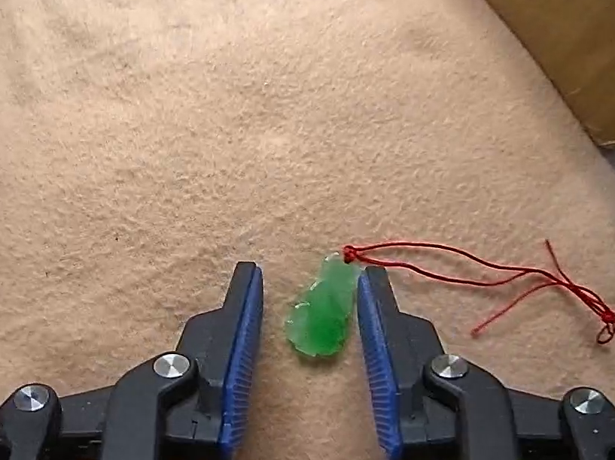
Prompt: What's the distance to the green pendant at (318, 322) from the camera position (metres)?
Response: 0.126 m, roughly.

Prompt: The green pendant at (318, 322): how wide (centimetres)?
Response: 1.5 cm, roughly.

